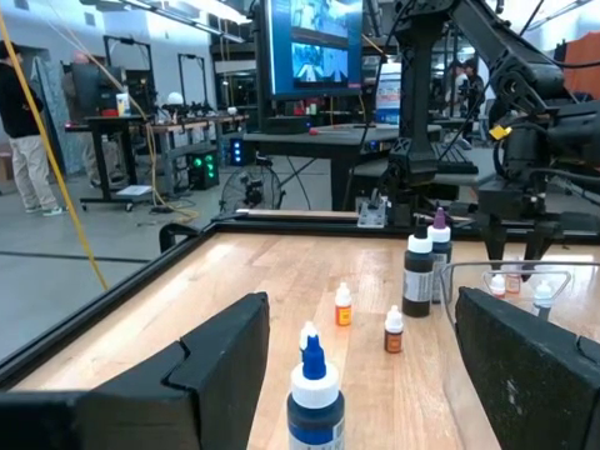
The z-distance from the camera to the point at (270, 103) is 123.5 cm.
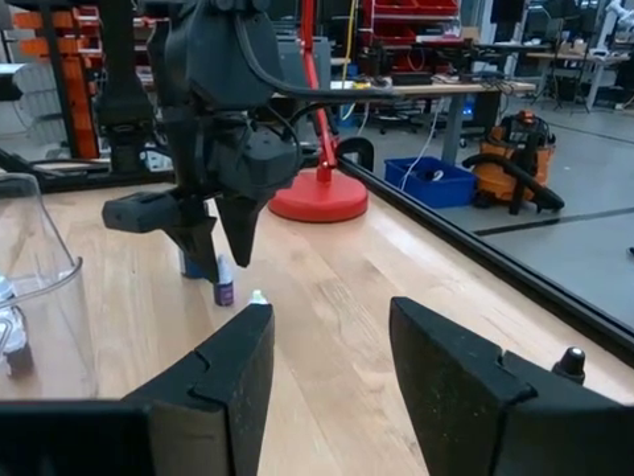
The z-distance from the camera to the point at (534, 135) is 260.2 cm.
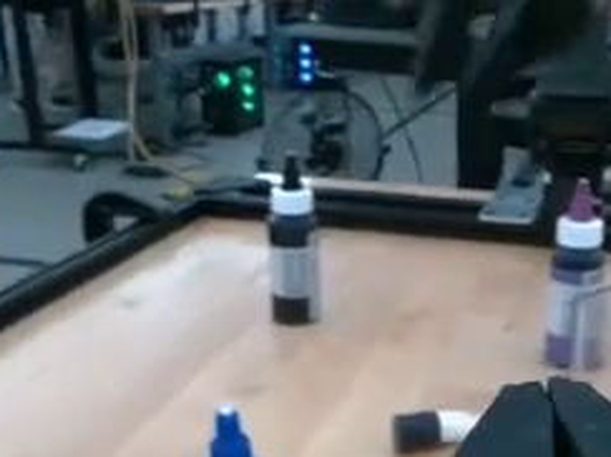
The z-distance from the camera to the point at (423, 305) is 61.0 cm.
